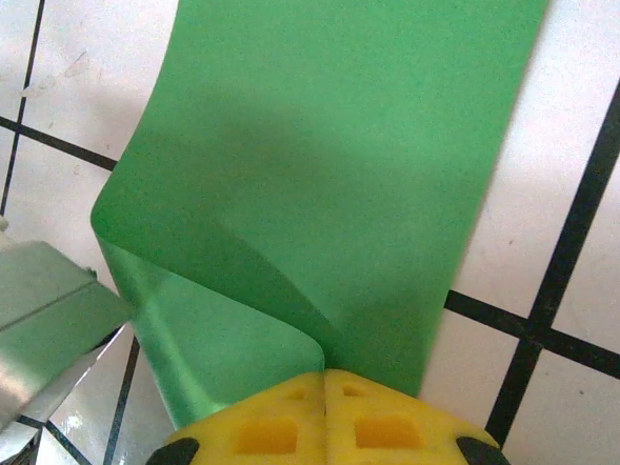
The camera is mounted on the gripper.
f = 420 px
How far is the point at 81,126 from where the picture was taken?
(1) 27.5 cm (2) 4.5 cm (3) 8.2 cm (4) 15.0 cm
(4)
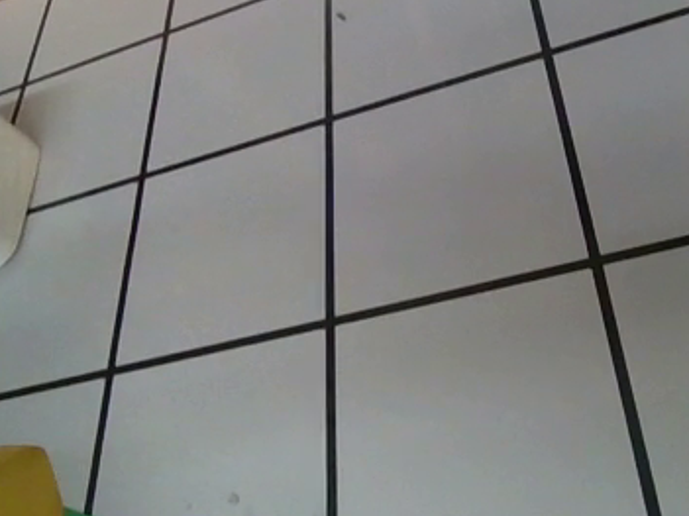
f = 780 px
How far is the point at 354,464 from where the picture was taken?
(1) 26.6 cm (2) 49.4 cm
(1)
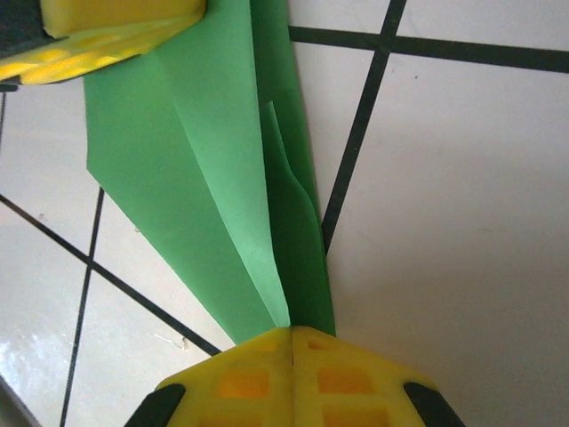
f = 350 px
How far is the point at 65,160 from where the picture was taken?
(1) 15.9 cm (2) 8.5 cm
(1)
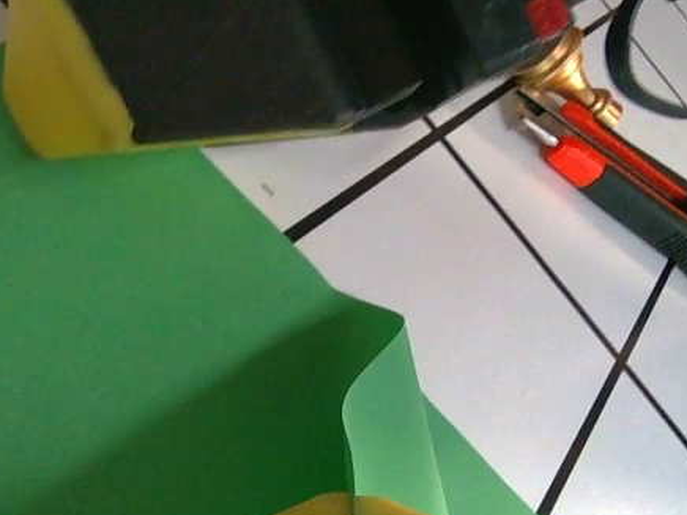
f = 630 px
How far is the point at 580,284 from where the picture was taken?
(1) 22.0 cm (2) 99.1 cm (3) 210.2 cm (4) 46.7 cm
(1)
